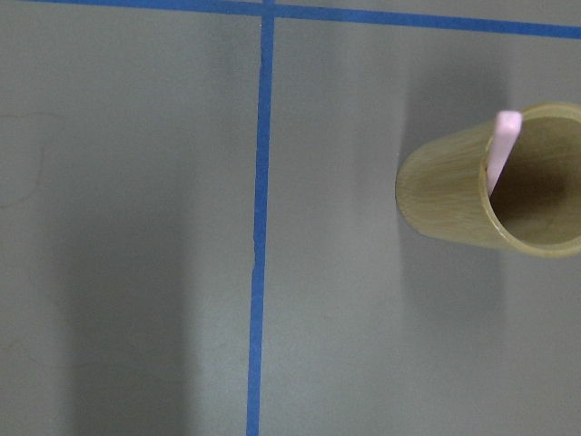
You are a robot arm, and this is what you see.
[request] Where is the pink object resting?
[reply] In the tan cup
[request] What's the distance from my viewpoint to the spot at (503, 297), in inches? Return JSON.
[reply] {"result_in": 13.7}
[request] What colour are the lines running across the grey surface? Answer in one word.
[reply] Blue
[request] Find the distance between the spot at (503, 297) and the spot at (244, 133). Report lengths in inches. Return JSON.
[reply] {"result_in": 9.9}
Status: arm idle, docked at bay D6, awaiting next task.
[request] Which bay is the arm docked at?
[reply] Bay D6
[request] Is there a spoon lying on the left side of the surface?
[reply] No, the left side of the surface has no spoon on it.
